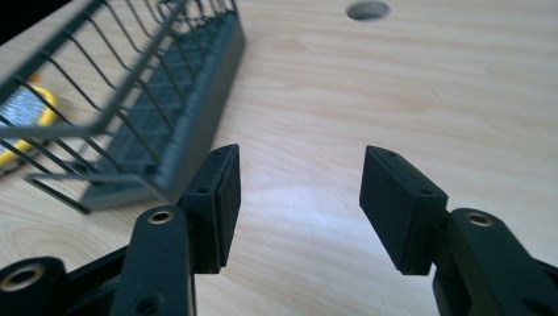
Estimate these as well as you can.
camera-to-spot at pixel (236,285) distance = 17.6 centimeters
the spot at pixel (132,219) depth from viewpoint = 21.7 centimeters
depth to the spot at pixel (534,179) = 18.3 centimeters
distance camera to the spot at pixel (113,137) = 25.8 centimeters
